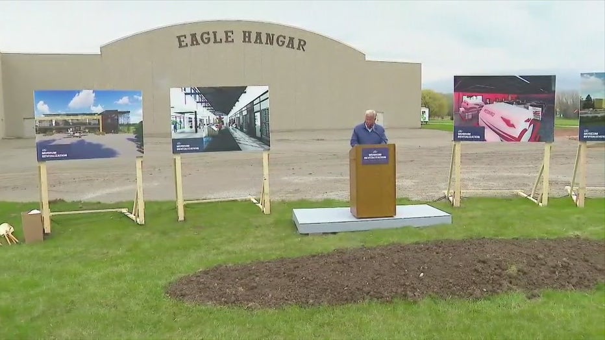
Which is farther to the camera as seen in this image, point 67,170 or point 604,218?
point 67,170

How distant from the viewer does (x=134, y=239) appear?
7777mm

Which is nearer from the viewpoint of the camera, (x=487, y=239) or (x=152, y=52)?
(x=487, y=239)

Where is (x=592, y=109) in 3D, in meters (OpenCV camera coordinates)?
(5.70, -1.19, 10.29)

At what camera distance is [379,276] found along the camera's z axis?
516 cm

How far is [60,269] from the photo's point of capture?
241 inches

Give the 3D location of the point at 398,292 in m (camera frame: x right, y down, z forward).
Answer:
(0.88, 1.14, 4.83)

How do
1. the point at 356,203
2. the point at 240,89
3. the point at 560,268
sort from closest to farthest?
the point at 560,268, the point at 356,203, the point at 240,89

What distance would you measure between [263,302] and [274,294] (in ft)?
0.53

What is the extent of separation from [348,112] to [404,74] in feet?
18.4

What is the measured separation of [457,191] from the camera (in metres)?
10.1

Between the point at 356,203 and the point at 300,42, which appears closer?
the point at 356,203

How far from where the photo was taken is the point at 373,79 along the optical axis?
126ft

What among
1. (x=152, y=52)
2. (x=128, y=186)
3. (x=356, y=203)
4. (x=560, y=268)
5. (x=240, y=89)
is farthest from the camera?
(x=152, y=52)

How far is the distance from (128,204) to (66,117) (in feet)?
8.92

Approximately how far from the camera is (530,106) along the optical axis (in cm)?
1021

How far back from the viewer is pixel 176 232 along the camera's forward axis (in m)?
8.21

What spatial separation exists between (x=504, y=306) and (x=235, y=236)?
166 inches

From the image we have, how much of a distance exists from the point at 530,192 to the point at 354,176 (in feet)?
19.9

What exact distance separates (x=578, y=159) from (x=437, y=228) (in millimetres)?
4669

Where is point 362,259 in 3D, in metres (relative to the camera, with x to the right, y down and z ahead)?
(0.65, 0.97, 5.65)

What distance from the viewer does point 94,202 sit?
11383 mm

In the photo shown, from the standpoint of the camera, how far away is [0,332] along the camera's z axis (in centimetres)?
422
